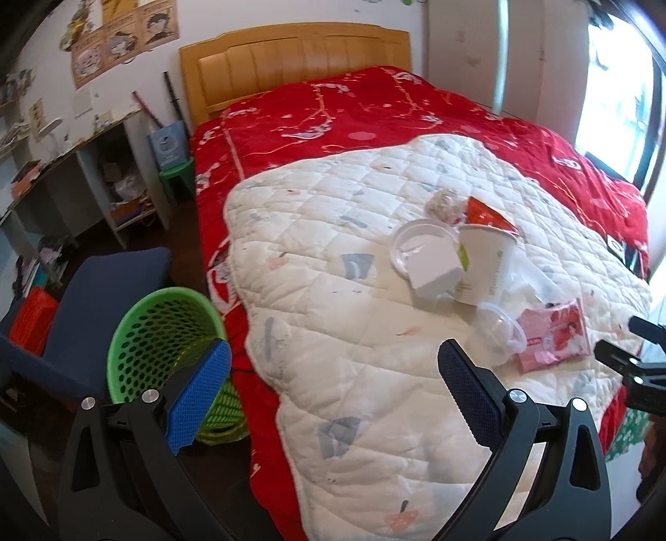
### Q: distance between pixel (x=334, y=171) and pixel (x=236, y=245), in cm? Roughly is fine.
~26 cm

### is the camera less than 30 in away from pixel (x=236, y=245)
Yes

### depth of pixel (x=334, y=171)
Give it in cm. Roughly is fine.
~51 cm

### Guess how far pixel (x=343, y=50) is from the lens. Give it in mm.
~1358 mm

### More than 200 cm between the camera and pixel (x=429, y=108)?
No

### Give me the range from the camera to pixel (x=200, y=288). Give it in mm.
~1018 mm

